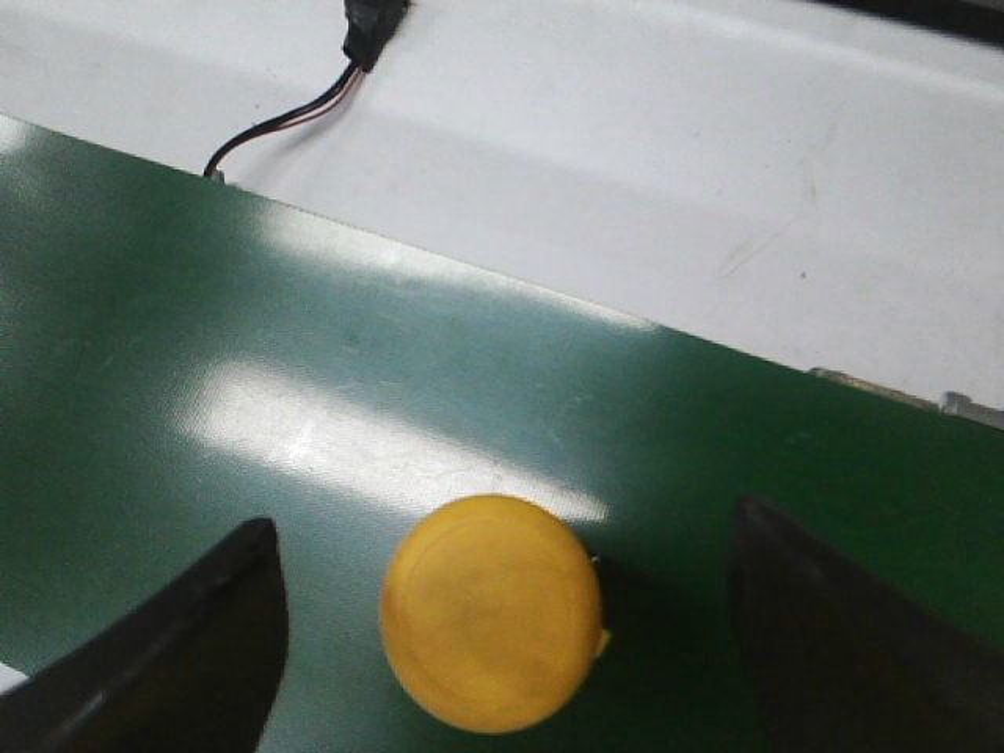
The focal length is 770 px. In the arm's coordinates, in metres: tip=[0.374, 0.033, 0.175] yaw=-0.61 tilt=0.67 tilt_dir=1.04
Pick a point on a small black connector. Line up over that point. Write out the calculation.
Small black connector: pixel (361, 46)
Going straight down, the gripper lands at: (520, 573)
Error right in the picture ≈ -0.069 m
Error up in the picture ≈ 0.217 m
Picture right, in the arm's axes = (cos(yaw), sin(yaw)) = (cos(-0.61), sin(-0.61)) = (0.820, -0.573)
Picture up, in the arm's axes = (-sin(yaw), cos(yaw)) = (0.573, 0.820)
Move = error right * picture right + error up * picture up = -0.069 * (0.820, -0.573) + 0.217 * (0.573, 0.820) = (0.068, 0.217) m
Target = tip + move = (0.374, 0.033) + (0.068, 0.217) = (0.442, 0.250) m
Distance to move = sqrt(0.068^2 + 0.217^2) = 0.227 m
Already lined up (within 0.02 m)? 0.227 >= 0.02, so no
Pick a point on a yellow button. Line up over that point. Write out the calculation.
Yellow button: pixel (490, 603)
Going straight down, the gripper lands at: (520, 573)
Error right in the picture ≈ -0.006 m
Error up in the picture ≈ -0.004 m
Picture right, in the arm's axes = (cos(yaw), sin(yaw)) = (cos(-0.61), sin(-0.61)) = (0.820, -0.573)
Picture up, in the arm's axes = (-sin(yaw), cos(yaw)) = (0.573, 0.820)
Move = error right * picture right + error up * picture up = -0.006 * (0.820, -0.573) + (-0.004) * (0.573, 0.820) = (-0.007, 0.000) m
Target = tip + move = (0.374, 0.033) + (-0.007, 0.000) = (0.367, 0.033) m
Distance to move = sqrt((-0.007)^2 + 0.000^2) = 0.007 m
Already lined up (within 0.02 m)? 0.007 < 0.02, so yes
